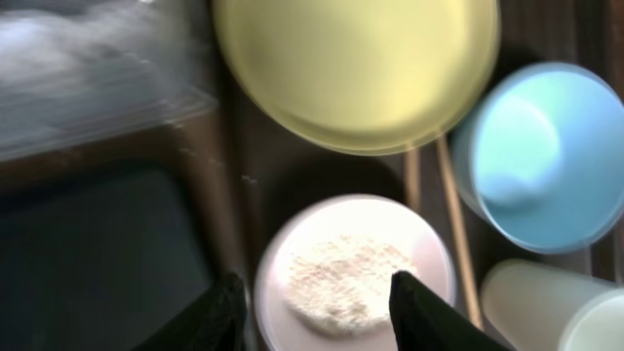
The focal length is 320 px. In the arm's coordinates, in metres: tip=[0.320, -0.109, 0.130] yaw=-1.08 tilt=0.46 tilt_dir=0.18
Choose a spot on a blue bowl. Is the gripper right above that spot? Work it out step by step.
Blue bowl: pixel (538, 145)
Spot straight below the gripper: (284, 218)
Gap right in the picture ≈ 0.199 m
Gap up in the picture ≈ 0.057 m
Picture right, in the arm's axes = (cos(yaw), sin(yaw)) = (cos(-1.08), sin(-1.08)) = (0.471, -0.882)
Picture up, in the arm's axes = (-sin(yaw), cos(yaw)) = (0.882, 0.471)
Move = gap right × picture right + gap up × picture up = 0.199 × (0.471, -0.882) + 0.057 × (0.882, 0.471) = (0.144, -0.149) m
Goal = tip + move = (0.320, -0.109) + (0.144, -0.149) = (0.464, -0.258) m
Length of the move = √(0.144² + (-0.149)²) = 0.207 m
Lined up (within 0.02 m)? 0.207 ≥ 0.02, so no
